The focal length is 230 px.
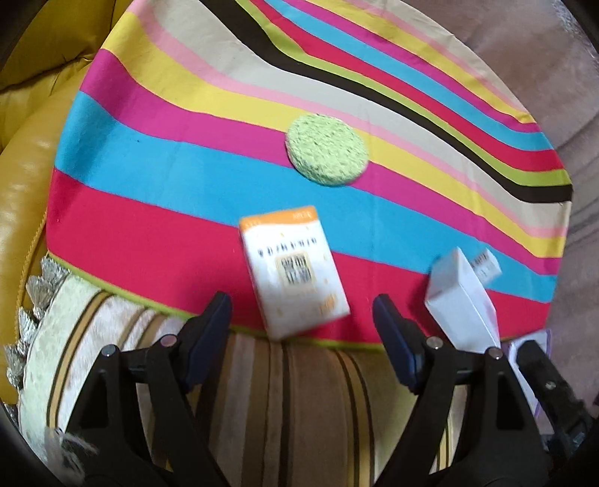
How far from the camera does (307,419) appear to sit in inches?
3.29

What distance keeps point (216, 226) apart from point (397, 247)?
0.149 metres

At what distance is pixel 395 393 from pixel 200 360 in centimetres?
11.2

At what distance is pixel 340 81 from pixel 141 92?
256 mm

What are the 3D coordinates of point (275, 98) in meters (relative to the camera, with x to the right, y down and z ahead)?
(-0.029, -0.149, 0.218)

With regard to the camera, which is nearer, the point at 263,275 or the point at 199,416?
the point at 199,416

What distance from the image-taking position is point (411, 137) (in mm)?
266

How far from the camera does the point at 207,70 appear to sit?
0.189m

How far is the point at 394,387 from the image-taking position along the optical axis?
0.361 feet

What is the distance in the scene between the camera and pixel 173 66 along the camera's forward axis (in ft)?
0.521

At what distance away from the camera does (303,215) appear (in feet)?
0.470

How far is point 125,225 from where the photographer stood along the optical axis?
0.434 ft

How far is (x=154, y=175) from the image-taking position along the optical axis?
152 mm

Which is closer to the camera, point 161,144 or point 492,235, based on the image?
point 161,144

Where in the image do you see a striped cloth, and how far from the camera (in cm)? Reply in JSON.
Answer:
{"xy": [188, 210], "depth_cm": 15.0}

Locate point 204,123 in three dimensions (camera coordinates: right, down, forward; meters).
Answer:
(-0.090, -0.103, 0.181)

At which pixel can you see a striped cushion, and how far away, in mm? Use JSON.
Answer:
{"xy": [299, 404], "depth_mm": 90}

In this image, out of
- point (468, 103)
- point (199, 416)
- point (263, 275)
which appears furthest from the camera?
point (468, 103)

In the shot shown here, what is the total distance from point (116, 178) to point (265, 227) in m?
0.138
